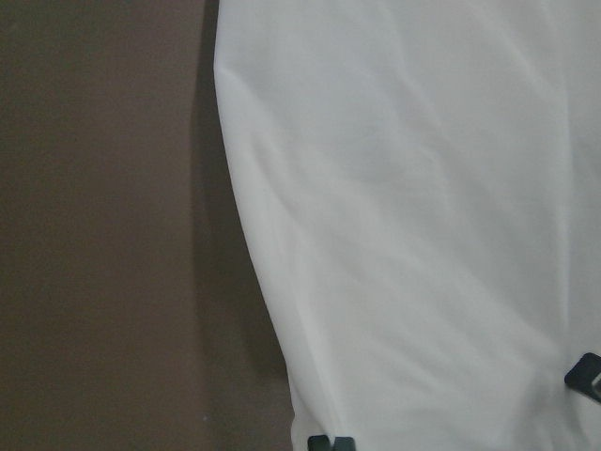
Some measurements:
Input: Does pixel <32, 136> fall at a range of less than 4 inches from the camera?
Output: No
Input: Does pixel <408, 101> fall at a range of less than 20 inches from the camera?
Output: Yes
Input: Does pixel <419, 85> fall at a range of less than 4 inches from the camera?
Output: No
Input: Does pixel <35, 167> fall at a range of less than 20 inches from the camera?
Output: Yes
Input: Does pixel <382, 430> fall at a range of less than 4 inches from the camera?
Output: No
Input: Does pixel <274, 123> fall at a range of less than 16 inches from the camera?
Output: Yes
